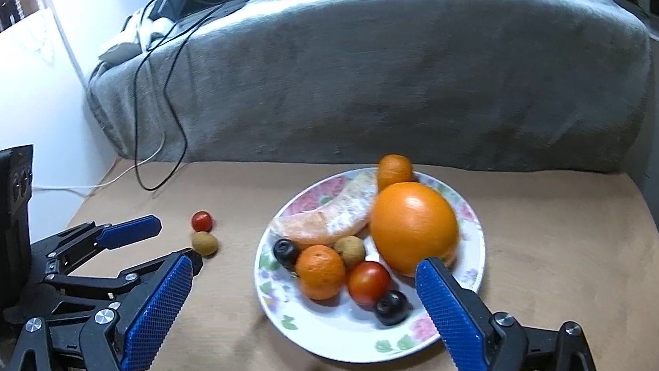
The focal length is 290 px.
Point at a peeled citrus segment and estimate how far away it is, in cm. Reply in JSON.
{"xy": [345, 214], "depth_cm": 23.8}
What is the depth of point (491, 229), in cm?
20.6
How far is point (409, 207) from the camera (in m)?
0.18
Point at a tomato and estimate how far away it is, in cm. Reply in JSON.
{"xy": [368, 281], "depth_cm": 18.3}
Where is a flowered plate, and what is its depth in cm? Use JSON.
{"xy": [342, 331], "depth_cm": 17.2}
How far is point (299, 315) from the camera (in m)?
0.18
